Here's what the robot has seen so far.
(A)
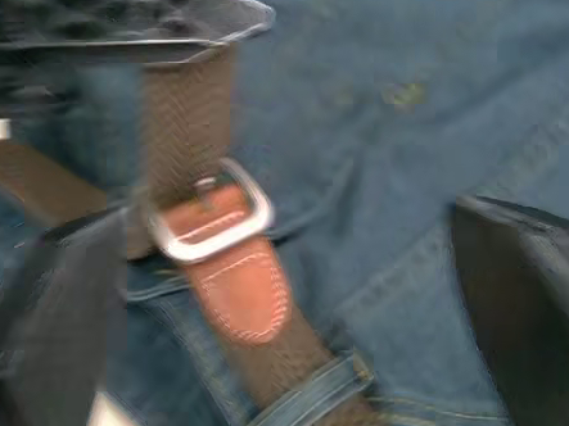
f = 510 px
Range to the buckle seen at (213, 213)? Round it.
7 in

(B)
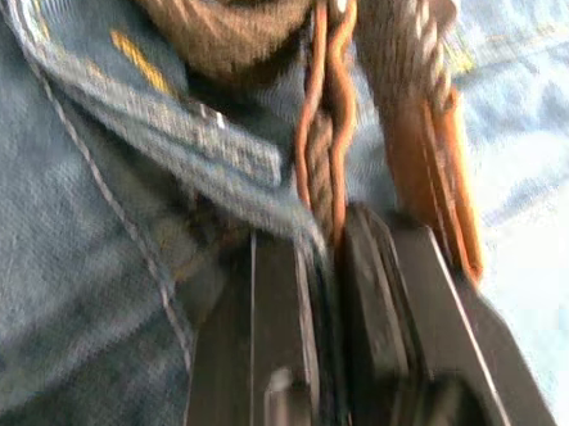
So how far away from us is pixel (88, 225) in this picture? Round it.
4 in

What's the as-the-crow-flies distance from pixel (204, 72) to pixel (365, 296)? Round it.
2 in

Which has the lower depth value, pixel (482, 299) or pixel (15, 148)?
pixel (482, 299)

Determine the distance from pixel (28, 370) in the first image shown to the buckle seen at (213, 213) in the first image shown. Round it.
5 in

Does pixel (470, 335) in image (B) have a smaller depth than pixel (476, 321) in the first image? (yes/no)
yes

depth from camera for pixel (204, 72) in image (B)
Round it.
4 in

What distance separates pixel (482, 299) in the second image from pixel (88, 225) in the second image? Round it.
3 in

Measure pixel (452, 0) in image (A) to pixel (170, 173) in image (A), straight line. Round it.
8 in

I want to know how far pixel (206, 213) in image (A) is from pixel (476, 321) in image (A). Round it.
4 in

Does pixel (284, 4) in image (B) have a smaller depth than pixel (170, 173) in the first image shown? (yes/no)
yes

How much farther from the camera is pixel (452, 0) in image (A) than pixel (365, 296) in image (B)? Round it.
9 in

